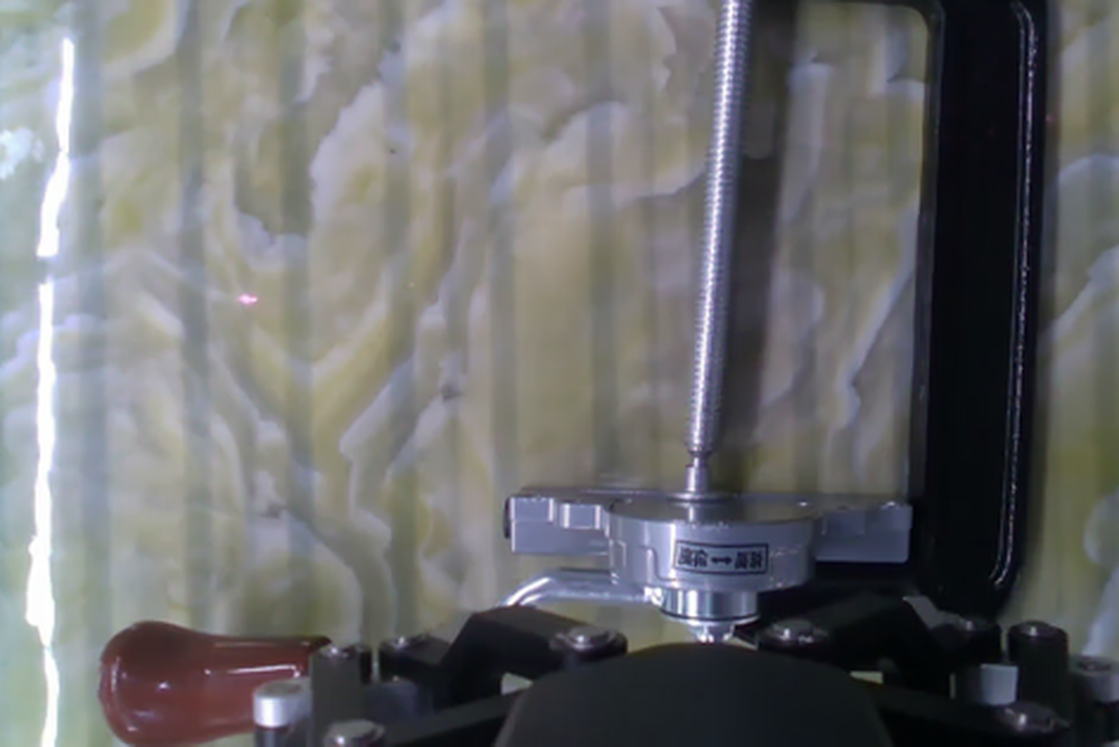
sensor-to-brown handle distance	36.7 centimetres
